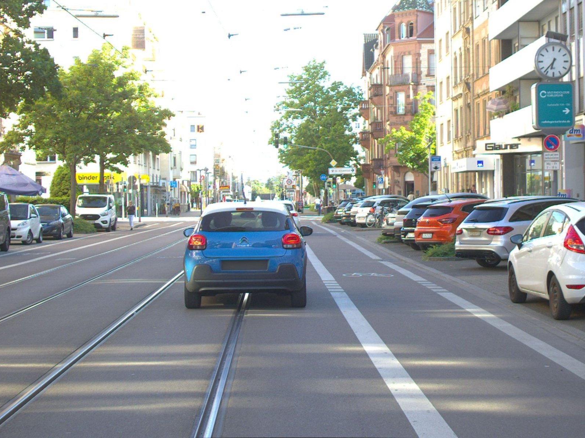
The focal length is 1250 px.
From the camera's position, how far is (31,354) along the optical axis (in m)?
12.1

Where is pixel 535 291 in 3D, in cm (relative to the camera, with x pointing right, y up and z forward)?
(342, -101, 1766)

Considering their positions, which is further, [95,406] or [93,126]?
[93,126]

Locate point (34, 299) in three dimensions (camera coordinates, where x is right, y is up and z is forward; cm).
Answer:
(-385, -120, 1866)

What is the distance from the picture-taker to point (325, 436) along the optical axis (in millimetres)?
7941

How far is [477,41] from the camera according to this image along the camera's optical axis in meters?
78.6

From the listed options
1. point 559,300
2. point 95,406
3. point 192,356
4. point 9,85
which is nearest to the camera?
point 95,406

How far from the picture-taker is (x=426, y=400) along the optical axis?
9.44 metres

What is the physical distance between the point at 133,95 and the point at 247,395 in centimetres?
5259

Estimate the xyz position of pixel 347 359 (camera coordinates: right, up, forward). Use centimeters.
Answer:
(51, -130, 1165)

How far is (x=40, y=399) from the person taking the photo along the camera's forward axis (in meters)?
9.38

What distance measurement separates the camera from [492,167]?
7316 cm

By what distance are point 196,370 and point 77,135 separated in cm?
5330

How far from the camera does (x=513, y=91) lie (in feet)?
220

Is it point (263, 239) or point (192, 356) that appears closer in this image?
point (192, 356)

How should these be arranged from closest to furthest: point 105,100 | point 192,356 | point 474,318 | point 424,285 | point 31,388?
point 31,388, point 192,356, point 474,318, point 424,285, point 105,100

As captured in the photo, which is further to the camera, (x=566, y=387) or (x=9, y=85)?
(x=9, y=85)

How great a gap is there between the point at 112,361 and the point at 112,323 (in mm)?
3717

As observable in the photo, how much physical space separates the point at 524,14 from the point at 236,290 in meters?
46.6

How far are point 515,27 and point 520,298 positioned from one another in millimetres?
46206

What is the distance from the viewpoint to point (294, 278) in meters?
16.6

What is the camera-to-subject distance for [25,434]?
8.06 metres

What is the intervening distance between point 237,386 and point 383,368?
1640mm
